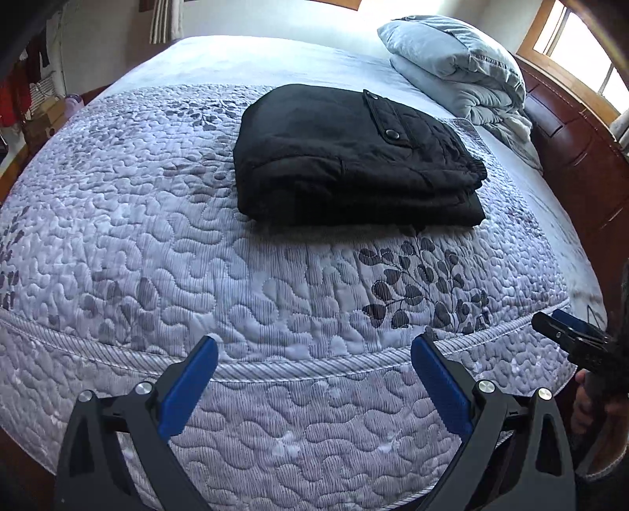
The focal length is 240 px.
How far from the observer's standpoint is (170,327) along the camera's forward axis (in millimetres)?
171

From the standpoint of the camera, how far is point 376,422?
17.2cm

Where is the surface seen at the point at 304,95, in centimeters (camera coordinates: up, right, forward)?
(23.3, -1.3, 26.7)

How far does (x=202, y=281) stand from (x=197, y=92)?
50.8cm

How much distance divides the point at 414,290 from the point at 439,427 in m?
0.150

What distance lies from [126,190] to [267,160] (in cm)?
19.8

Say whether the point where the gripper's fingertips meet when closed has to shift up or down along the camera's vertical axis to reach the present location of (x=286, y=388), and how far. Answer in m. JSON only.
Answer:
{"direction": "down", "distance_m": 0.061}

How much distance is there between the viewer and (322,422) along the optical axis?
0.165 m

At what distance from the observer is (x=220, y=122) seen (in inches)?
13.65

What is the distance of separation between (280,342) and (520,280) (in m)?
0.400

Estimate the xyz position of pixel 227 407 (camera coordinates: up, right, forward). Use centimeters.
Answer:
(-10.7, -6.6, 15.4)

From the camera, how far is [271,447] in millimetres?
146

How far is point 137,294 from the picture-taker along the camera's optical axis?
0.172m

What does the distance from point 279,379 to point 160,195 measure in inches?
9.26

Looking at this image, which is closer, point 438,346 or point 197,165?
point 438,346

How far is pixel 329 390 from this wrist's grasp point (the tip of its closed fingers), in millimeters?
84

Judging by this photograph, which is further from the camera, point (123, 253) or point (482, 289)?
point (482, 289)

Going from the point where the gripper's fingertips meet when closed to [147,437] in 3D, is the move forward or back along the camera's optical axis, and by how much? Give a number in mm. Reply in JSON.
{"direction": "back", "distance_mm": 88}

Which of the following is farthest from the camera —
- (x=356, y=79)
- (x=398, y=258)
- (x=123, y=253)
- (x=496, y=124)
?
(x=496, y=124)

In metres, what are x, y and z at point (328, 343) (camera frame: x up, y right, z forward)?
(-0.065, 0.013, 0.201)

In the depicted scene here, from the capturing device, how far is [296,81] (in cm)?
54.5

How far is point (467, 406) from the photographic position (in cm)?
6.4

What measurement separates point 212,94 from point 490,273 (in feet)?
2.134

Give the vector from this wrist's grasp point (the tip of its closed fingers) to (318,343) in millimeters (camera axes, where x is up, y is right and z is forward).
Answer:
(-29, 4, 68)

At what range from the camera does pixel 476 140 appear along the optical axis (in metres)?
0.587

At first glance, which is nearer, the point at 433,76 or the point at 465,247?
the point at 465,247

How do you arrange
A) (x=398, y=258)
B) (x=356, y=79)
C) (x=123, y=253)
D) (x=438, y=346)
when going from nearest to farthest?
(x=123, y=253) → (x=438, y=346) → (x=398, y=258) → (x=356, y=79)
